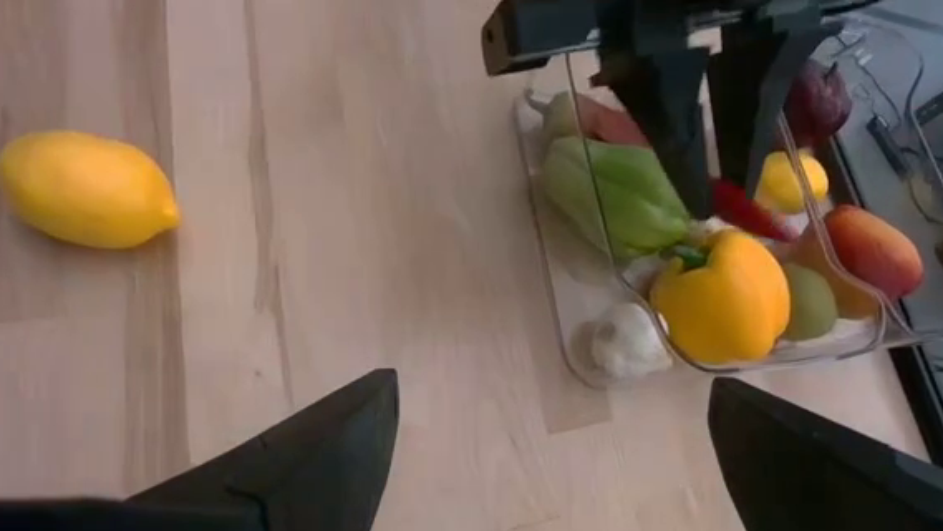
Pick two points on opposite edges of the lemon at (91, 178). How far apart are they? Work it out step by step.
Actual size ≈ 4.8 cm
Endpoints: (75, 243), (101, 138)
Size in pixels = √((101 − 75)² + (243 − 138)²) = 108 px
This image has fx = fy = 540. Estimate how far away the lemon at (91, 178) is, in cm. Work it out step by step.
Distance = focal length × actual size / size in pixels = 540 × 4.8 / 108 = 24.0 cm
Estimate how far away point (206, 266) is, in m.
0.28
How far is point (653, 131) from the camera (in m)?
0.24
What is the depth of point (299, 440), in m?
0.07
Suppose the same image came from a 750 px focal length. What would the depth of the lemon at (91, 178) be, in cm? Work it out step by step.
Distance = focal length × actual size / size in pixels = 750 × 4.8 / 108 = 33.3 cm
